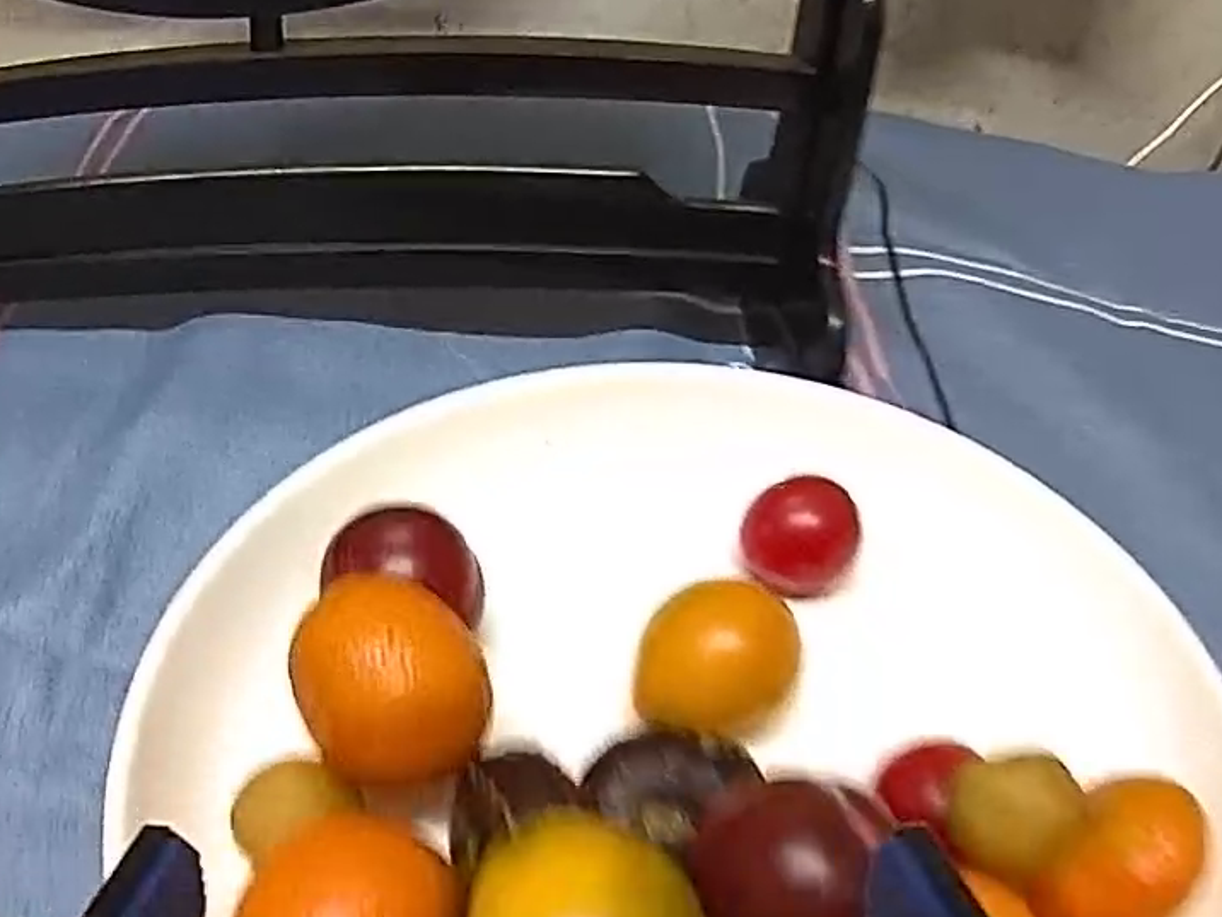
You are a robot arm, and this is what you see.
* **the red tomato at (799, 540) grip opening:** 3.1 centimeters
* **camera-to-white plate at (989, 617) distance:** 26.4 centimeters
